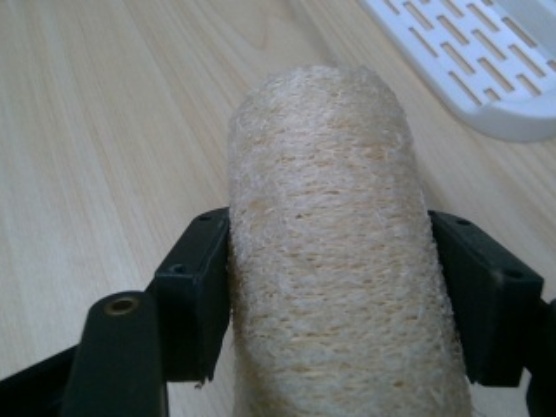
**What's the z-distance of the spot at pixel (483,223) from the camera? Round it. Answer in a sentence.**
The camera sees the spot at pixel (483,223) at a depth of 14 centimetres.

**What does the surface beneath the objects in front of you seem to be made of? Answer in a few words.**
Light wood or wood-look laminate

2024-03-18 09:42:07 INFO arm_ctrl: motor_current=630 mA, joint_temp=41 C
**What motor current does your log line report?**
The log line reports a motor current of 630 mA.

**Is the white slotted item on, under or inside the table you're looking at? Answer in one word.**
On

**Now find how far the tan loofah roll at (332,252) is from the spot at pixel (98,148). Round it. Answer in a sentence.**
The distance of the spot at pixel (98,148) from the tan loofah roll at (332,252) is about 14 centimetres.

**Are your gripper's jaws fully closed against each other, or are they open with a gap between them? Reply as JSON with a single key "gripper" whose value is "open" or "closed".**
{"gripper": "open"}

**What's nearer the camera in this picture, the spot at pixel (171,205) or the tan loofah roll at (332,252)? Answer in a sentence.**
Between the tan loofah roll at (332,252) and the spot at pixel (171,205), the nearer to the camera turns out to be the tan loofah roll at (332,252).

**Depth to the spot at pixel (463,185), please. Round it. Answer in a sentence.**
Seen from the camera, the spot at pixel (463,185) lies at a depth of 15 centimetres.

